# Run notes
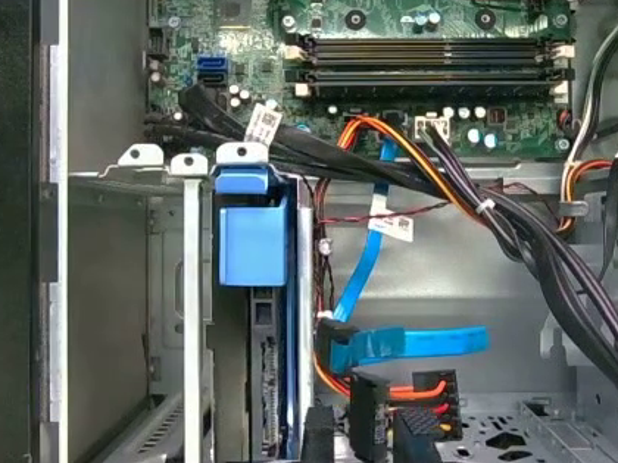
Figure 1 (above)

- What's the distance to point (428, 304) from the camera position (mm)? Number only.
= 350
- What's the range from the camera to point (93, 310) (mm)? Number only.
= 266
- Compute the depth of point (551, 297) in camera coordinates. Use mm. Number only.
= 235
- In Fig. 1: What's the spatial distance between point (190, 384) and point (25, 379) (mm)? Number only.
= 51
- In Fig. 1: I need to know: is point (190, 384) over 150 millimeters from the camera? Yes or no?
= yes
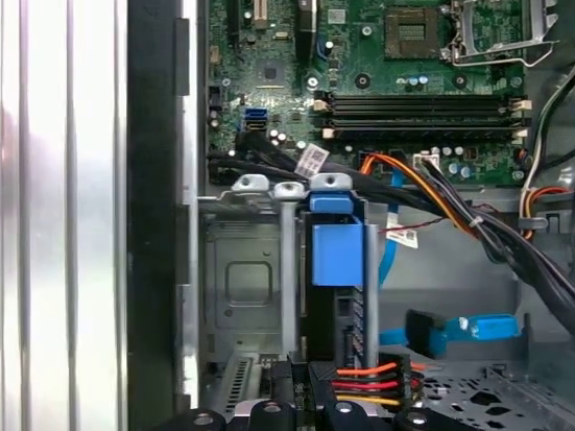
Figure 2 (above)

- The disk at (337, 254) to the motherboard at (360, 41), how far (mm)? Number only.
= 213
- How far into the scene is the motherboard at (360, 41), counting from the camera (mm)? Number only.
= 322
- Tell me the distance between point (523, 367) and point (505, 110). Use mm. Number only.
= 200
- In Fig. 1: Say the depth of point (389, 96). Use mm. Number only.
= 322
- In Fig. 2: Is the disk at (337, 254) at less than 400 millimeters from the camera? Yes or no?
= yes
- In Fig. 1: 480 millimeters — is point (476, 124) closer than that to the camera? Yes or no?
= yes
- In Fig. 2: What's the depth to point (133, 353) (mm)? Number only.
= 156
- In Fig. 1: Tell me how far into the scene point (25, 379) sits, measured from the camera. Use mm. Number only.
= 183
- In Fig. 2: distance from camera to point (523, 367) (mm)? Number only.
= 327
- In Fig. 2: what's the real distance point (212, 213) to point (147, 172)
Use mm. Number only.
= 169
